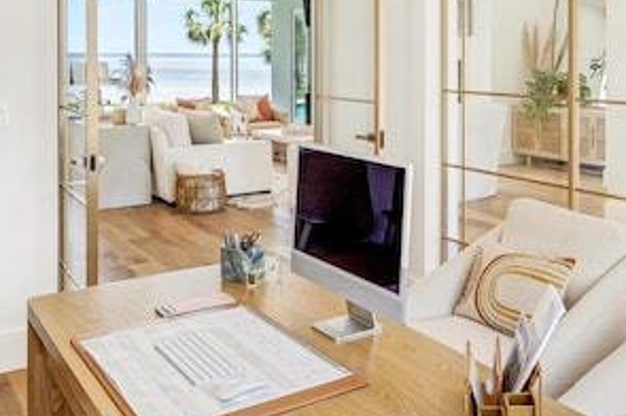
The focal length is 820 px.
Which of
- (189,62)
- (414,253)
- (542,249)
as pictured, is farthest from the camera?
(189,62)

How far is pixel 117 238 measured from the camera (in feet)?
21.2

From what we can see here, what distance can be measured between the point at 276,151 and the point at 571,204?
21.3 ft

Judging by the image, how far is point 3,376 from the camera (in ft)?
12.4

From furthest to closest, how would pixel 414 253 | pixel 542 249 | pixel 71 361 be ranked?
pixel 414 253
pixel 542 249
pixel 71 361

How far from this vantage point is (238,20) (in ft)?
33.6

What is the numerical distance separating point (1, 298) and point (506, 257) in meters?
2.28

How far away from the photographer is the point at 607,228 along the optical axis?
8.63 ft

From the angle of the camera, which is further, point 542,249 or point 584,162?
point 584,162

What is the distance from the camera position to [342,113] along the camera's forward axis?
4285mm

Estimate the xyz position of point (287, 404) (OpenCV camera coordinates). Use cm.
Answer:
(-4, 37, 158)

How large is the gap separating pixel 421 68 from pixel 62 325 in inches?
99.4

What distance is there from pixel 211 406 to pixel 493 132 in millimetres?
2614

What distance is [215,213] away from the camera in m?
7.32

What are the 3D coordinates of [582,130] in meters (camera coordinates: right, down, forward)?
(1.14, -0.33, 3.33)

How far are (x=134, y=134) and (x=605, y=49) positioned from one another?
5.30m

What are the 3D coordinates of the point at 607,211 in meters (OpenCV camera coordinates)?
(1.22, 0.02, 3.24)

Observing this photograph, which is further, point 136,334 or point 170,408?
point 136,334

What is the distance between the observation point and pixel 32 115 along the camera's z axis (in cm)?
377

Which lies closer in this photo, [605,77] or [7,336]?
[605,77]

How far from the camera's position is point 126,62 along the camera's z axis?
30.9ft

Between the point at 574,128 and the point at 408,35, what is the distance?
1.18 metres

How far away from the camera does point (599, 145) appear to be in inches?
128
